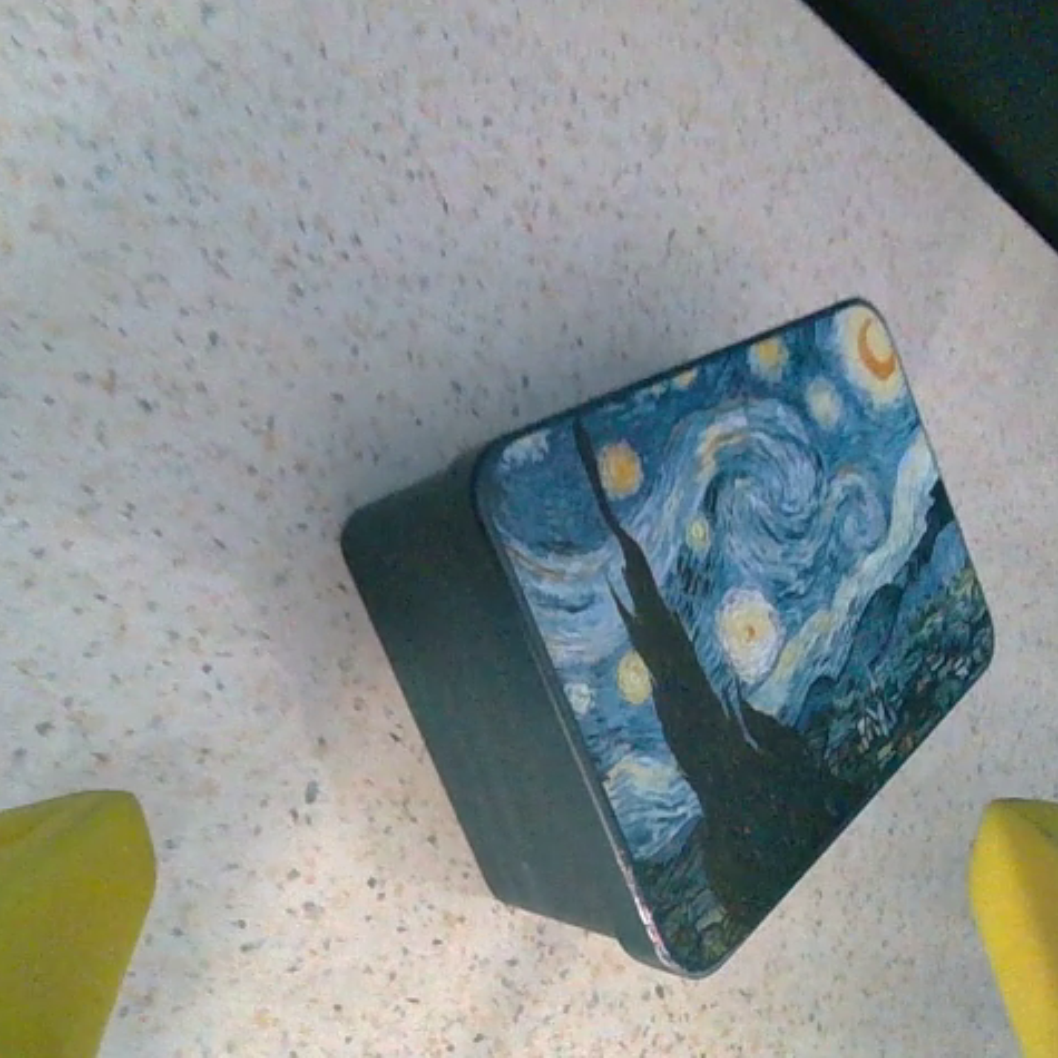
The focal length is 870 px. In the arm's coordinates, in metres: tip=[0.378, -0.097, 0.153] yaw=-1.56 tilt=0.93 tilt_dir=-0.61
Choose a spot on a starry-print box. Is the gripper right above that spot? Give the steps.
Starry-print box: pixel (682, 613)
Spot straight below the gripper: (187, 780)
Offset right in the image ≈ 0.088 m
Offset up in the image ≈ 0.039 m
Image right, in the arm's axes = (cos(yaw), sin(yaw)) = (cos(-1.56), sin(-1.56)) = (0.011, -1.000)
Image up, in the arm's axes = (-sin(yaw), cos(yaw)) = (1.000, 0.011)
Move = offset right * image right + offset up * image up = 0.088 * (0.011, -1.000) + 0.039 * (1.000, 0.011) = (0.040, -0.088) m
New position = tip + move = (0.378, -0.097) + (0.040, -0.088) = (0.418, -0.185) m
Distance to move = sqrt(0.040^2 + (-0.088)^2) = 0.097 m
Lined up (within 0.02 m)? 0.097 >= 0.02, so no
